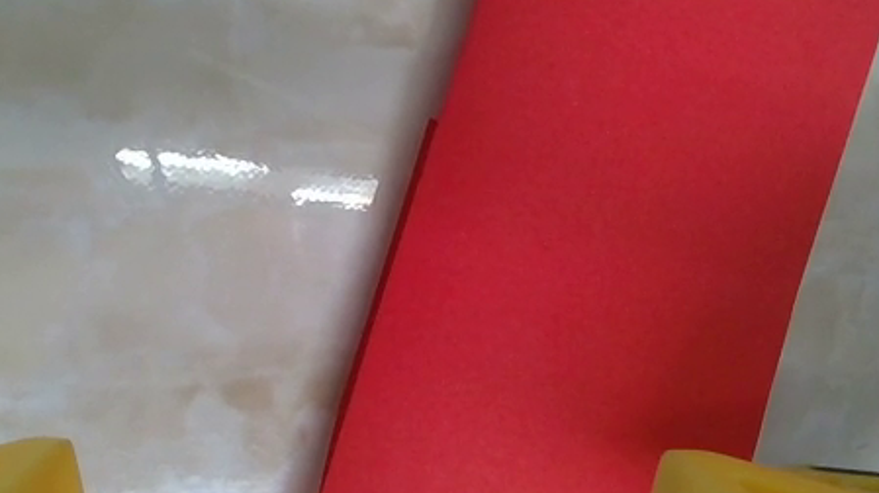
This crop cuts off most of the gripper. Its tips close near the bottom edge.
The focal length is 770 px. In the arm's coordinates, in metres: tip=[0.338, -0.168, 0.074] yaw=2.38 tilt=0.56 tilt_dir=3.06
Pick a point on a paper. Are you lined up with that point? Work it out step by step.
Paper: at (650, 175)
Going straight down, the gripper lands at: (229, 342)
Error right in the picture ≈ 0.096 m
Error up in the picture ≈ 0.031 m
Picture right, in the arm's axes = (cos(yaw), sin(yaw)) = (cos(2.38), sin(2.38)) = (-0.724, 0.690)
Picture up, in the arm's axes = (-sin(yaw), cos(yaw)) = (-0.690, -0.724)
Move = error right · picture right + error up · picture up = 0.096 · (-0.724, 0.690) + 0.031 · (-0.690, -0.724) = (-0.091, 0.044) m
New position = tip + move = (0.338, -0.168) + (-0.091, 0.044) = (0.247, -0.124) m
Length of the move = √((-0.091)² + 0.044²) = 0.101 m
Lined up (within 0.02 m)? 0.101 ≥ 0.02, so no
